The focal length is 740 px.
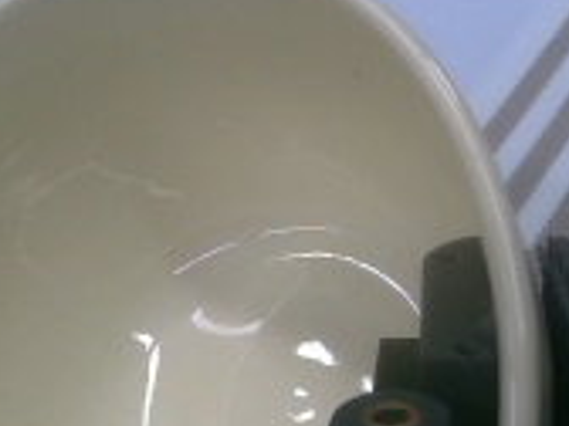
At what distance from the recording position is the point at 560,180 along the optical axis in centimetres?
26.8

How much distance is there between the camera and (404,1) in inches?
14.14

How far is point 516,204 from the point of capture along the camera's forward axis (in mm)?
268

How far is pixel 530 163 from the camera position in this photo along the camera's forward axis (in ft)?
0.912

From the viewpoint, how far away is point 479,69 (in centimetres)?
31.8

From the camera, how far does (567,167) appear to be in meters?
0.272
